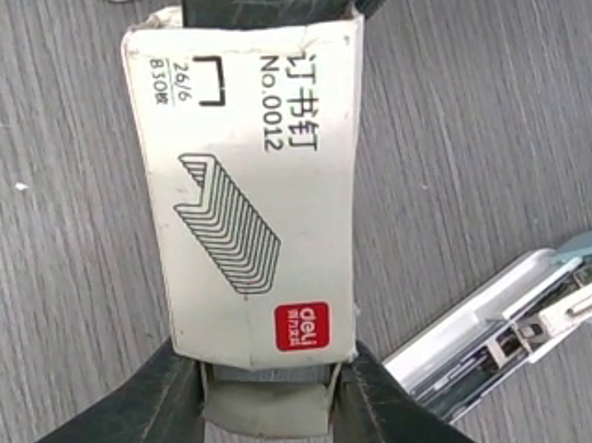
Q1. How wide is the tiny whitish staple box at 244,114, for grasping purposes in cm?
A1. Approximately 2.9 centimetres.

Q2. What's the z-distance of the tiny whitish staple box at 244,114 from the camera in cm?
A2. Approximately 9.7 centimetres.

